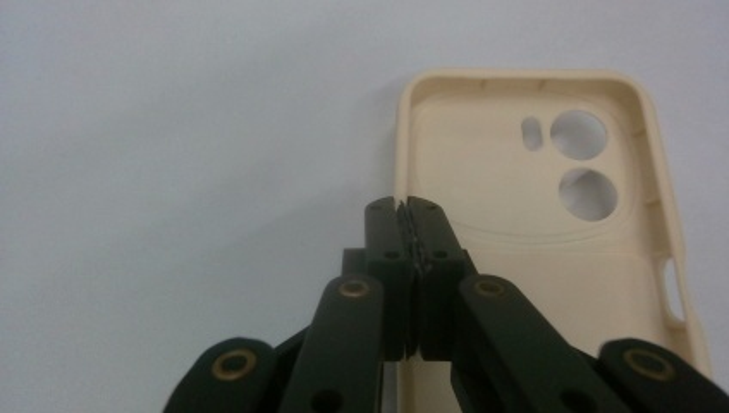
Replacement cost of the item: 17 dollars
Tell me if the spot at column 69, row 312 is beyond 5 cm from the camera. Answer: Yes.
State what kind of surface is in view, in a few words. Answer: A plain white surface
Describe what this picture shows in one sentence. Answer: A black robot gripper with closed fingers is positioned over a cream phone case lying on a plain pale surface.
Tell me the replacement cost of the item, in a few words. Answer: 17 dollars
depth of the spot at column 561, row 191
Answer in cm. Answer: 11.3
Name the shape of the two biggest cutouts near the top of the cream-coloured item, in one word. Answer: Round
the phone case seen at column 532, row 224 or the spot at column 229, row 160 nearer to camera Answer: phone case seen at column 532, row 224
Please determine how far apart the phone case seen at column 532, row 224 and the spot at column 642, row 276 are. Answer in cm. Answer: 3.1
